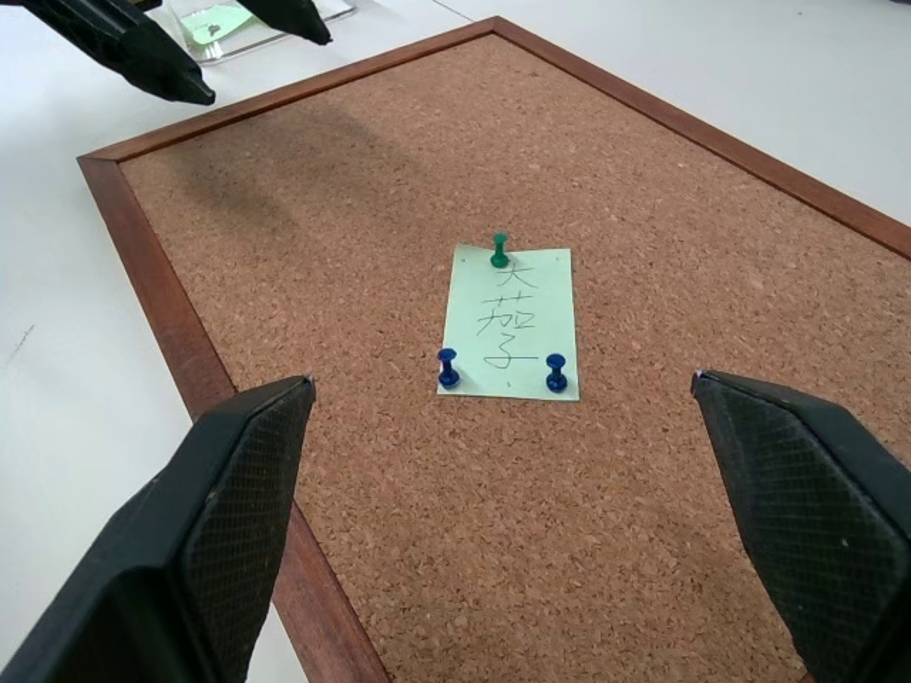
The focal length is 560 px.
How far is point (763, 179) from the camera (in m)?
0.267
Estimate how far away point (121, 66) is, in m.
0.244
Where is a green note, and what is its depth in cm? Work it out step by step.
Pixel: (507, 326)
Opposite edges: (446, 321), (576, 324)
Size in pixels = sqrt((576 - 446)**2 + (324 - 321)**2) = 130 px
True size ~ 5.0 cm
Depth = focal length * true size / size in pixels = 560 * 5.0 / 130 = 21.5 cm
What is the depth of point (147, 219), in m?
0.268
